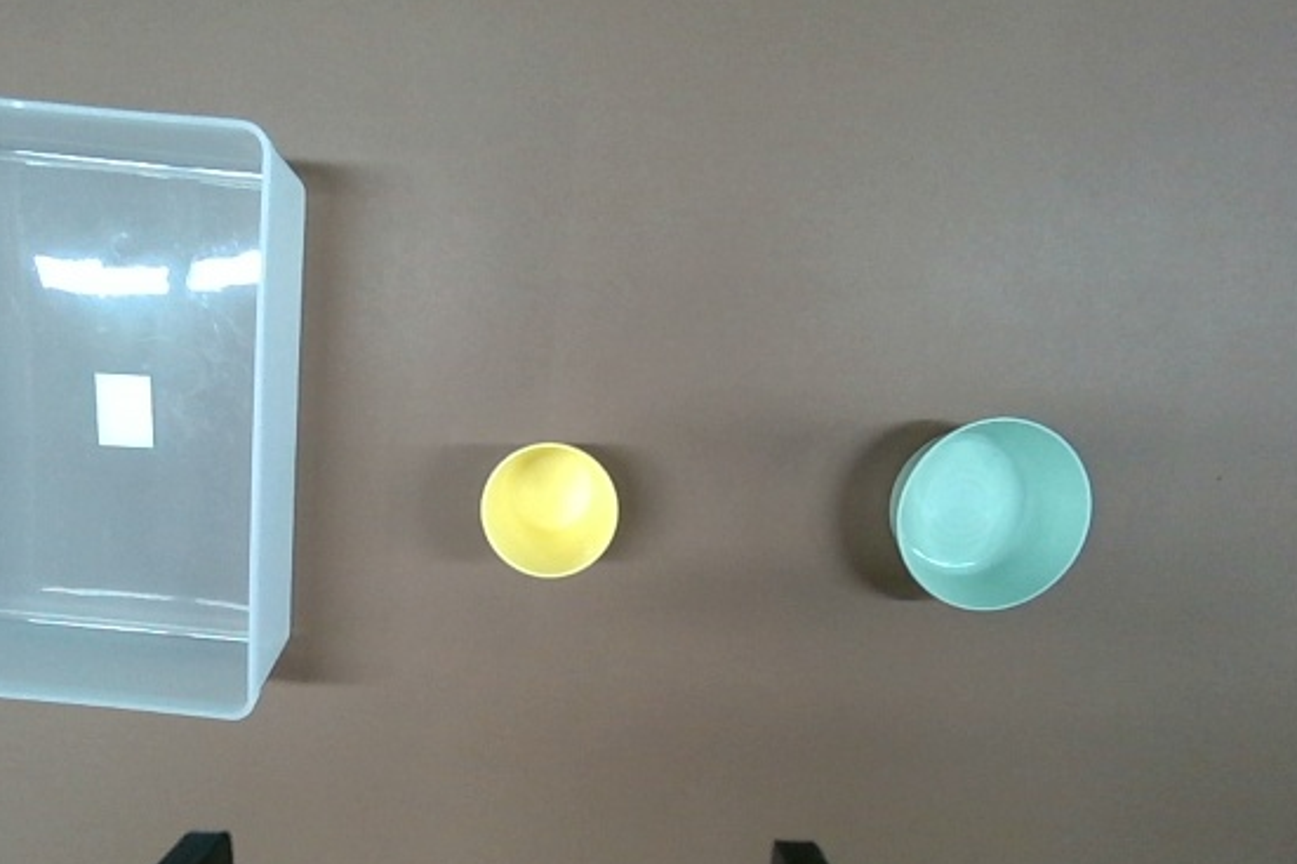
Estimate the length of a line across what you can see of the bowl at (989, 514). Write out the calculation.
True size ≈ 11.8 cm
Edges: (951, 431), (1034, 597)
Size in the image = √((1034 - 951)² + (597 - 431)²) = 186 px
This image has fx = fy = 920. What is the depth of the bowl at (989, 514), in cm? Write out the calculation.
Depth = focal length × true size / size in the image = 920 × 11.8 / 186 = 58.4 cm
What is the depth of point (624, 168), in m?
0.554
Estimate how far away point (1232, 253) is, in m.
0.567
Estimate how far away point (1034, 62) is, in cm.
54.3
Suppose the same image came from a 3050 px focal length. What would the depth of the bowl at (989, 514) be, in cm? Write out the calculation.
Depth = focal length × true size / size in the image = 3050 × 11.8 / 186 = 193.5 cm
